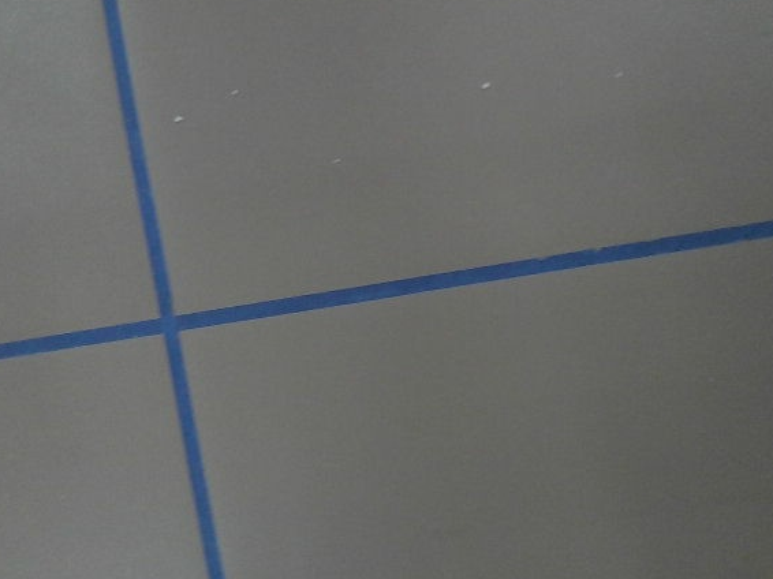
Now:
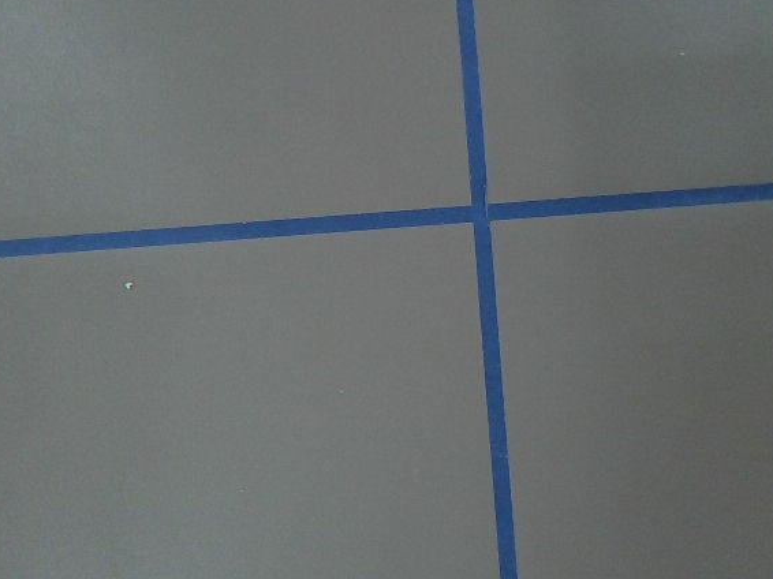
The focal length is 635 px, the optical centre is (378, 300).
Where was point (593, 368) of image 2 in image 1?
[281, 460]
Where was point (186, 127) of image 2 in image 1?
out of view
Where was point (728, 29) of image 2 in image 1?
[382, 133]
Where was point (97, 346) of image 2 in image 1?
out of view
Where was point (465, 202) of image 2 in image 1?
[152, 316]
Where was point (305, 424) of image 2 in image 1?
[32, 527]
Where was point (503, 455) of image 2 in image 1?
[208, 545]
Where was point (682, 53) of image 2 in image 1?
[341, 161]
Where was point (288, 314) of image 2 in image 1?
[9, 429]
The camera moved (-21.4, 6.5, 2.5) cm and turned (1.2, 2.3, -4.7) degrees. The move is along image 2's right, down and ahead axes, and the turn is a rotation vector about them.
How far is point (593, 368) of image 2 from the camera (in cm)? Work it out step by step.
Same point in image 1: (281, 460)
Lens distortion: small
Corrected for the turn = (281, 460) rotated by (-1.2, -2.3, 4.7) degrees = (241, 466)
Shift in x = 241 - 593 = -352 px
Pixels from centre = 241 - 378 = -137 px
Depth = (focal length × move right - pixels from centre × move ahead) / shift = (635 × (-21.4) - (-137) × 2.5) / (-352) = (-13589 - (-342.5)) / (-352) = -13246.5 / (-352) = 37.6 cm
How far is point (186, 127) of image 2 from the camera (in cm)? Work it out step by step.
Same point in image 1: out of view, so can't triangulate
Estimated depth ≈ 38.9 cm
